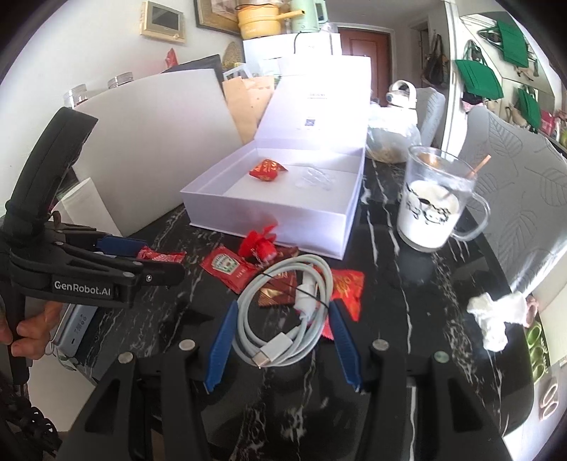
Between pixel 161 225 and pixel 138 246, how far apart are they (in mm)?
150

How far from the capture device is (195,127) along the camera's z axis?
0.346m

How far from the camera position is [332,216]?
205 millimetres

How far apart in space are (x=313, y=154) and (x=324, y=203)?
13.7cm

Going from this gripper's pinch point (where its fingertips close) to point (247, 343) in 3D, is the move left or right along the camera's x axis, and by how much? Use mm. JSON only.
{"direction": "left", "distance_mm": 20}

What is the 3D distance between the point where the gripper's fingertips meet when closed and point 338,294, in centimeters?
7.4

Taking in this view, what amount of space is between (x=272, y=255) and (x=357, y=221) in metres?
0.133

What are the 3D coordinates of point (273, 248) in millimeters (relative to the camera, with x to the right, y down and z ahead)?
(-10, 3, 230)

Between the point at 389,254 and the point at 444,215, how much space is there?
0.082 m

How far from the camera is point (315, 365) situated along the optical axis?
15.8cm

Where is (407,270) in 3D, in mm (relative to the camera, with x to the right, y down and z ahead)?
(142, 28, 216)

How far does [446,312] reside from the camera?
0.169m

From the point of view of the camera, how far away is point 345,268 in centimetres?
22.8

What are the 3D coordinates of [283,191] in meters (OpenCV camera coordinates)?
(0.002, -0.087, 0.348)

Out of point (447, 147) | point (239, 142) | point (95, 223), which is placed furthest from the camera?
point (447, 147)

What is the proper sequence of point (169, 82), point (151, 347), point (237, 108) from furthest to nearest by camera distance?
point (237, 108) > point (169, 82) > point (151, 347)

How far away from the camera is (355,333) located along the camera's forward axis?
8.5 cm

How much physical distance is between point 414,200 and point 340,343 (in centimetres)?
18.4

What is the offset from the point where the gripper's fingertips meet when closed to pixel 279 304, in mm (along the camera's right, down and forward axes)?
(-4, 20, 74)

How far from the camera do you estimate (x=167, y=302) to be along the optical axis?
0.213m

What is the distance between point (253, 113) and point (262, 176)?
0.163 metres

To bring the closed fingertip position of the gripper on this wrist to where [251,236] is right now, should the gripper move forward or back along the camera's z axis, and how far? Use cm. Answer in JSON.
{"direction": "forward", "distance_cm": 9.5}

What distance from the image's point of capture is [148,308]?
0.682 feet

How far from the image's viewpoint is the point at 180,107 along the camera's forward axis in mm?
308

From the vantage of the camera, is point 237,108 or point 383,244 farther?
point 237,108

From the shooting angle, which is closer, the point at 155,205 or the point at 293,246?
the point at 293,246

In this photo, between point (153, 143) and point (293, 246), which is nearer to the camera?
point (293, 246)
